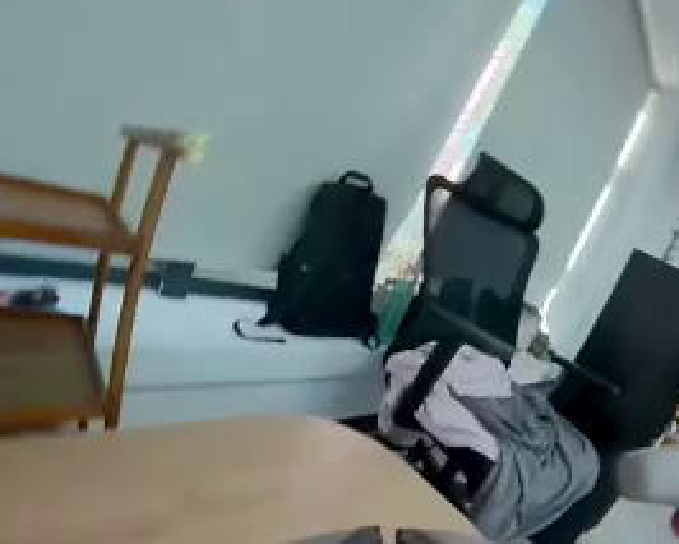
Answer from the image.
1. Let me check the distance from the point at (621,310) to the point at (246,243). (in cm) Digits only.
121.4
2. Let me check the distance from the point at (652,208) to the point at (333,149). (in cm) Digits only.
333.2
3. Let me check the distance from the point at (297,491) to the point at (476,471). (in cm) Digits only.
42.3
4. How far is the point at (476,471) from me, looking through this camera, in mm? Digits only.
683
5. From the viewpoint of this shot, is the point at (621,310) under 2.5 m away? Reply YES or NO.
YES
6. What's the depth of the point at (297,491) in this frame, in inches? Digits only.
18.0
